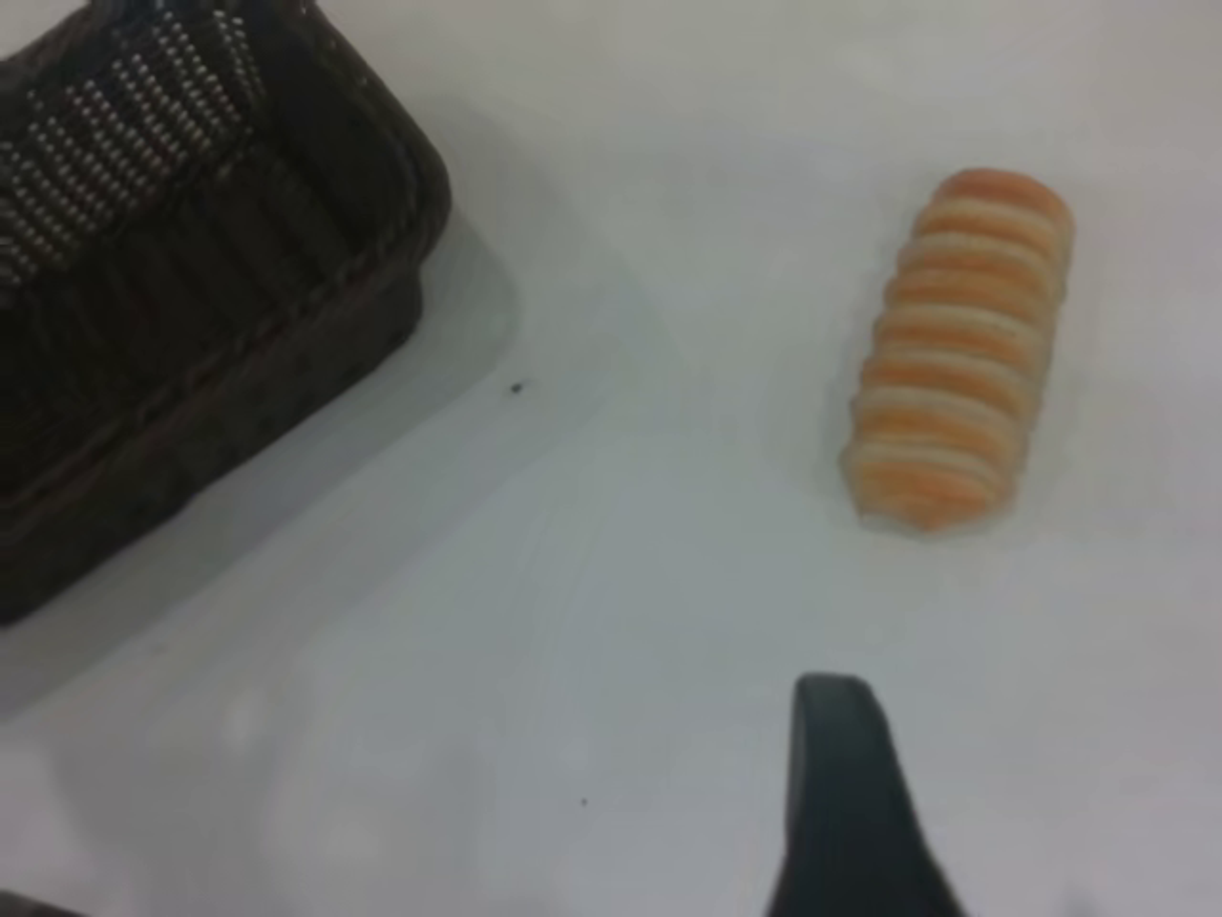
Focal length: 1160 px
Physically, the bread at (955, 342) is about 0.14 m in length.
In reality, the bread at (955, 342) is 0.06 m wide.
In this image, the depth of the bread at (955, 342) is roughly 0.42 m.
